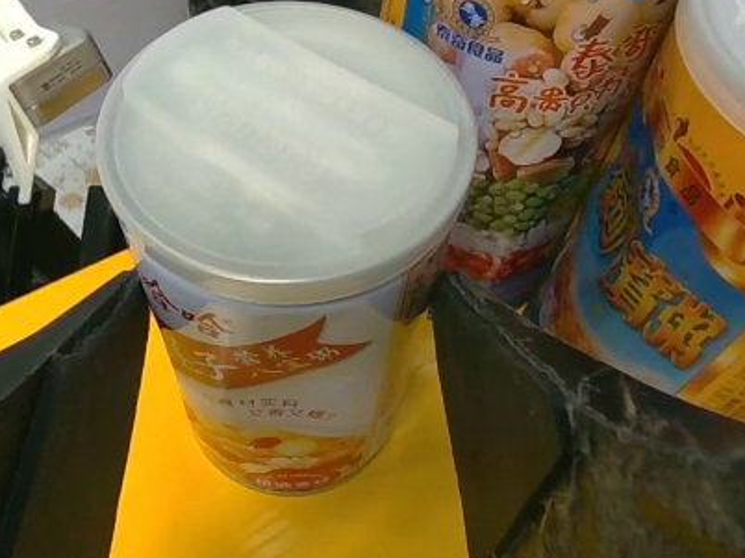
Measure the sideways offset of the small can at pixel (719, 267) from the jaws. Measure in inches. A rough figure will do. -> From here, 3 in to the right.
